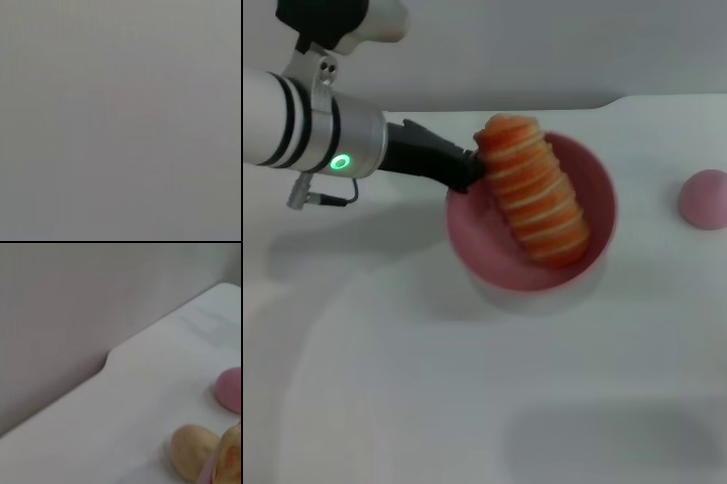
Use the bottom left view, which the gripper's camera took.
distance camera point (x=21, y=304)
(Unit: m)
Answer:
0.309m
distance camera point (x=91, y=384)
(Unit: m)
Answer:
0.421m
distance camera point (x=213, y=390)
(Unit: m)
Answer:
0.439m
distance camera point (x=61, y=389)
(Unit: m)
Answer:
0.440m
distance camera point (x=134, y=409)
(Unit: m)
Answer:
0.395m
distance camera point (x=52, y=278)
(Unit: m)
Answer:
0.323m
